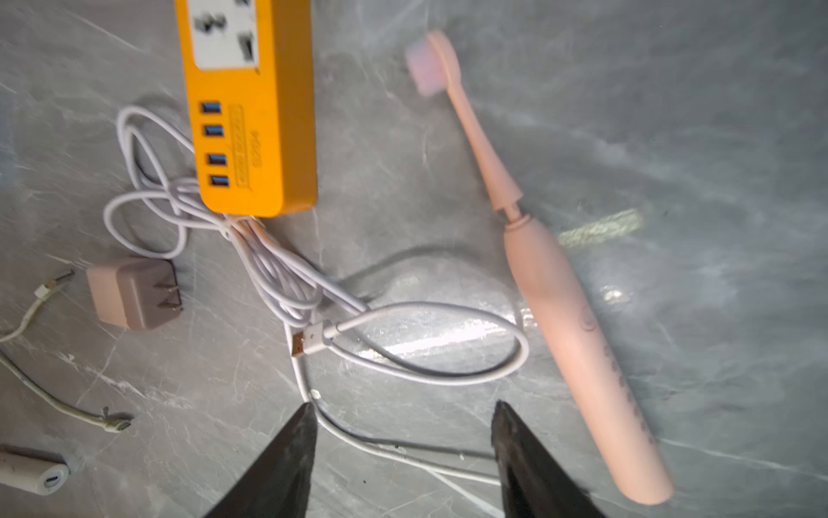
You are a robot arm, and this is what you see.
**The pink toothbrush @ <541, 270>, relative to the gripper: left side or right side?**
right

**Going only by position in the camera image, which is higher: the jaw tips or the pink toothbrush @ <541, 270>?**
The pink toothbrush @ <541, 270>

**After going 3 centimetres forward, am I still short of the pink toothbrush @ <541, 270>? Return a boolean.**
True

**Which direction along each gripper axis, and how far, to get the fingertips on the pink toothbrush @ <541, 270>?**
Right 5.8 centimetres, then up 2.5 centimetres, then forward 4.7 centimetres

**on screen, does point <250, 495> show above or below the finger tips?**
Below

